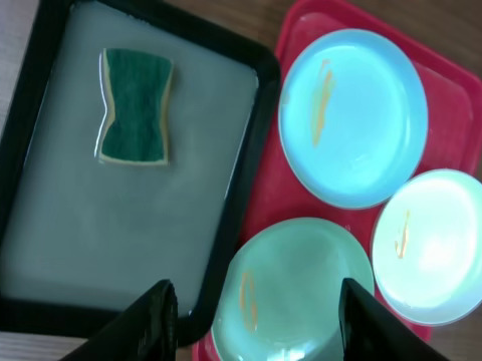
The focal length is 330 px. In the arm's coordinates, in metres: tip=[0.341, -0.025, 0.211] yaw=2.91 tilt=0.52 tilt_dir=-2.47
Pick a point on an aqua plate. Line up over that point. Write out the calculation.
Aqua plate: pixel (352, 116)
Spot straight below the gripper: (178, 203)
Error right in the image ≈ 0.189 m
Error up in the image ≈ 0.090 m
Image right, in the arm's axes = (cos(yaw), sin(yaw)) = (cos(2.91), sin(2.91)) = (-0.973, 0.230)
Image up, in the arm's axes = (-sin(yaw), cos(yaw)) = (-0.230, -0.973)
Move = error right × image right + error up × image up = 0.189 × (-0.973, 0.230) + 0.090 × (-0.230, -0.973) = (-0.205, -0.044) m
Target = tip + move = (0.341, -0.025) + (-0.205, -0.044) = (0.136, -0.069) m
Length of the move = √((-0.205)² + (-0.044)²) = 0.210 m
Lined up before the move (within 0.02 m)? 0.210 ≥ 0.02, so no
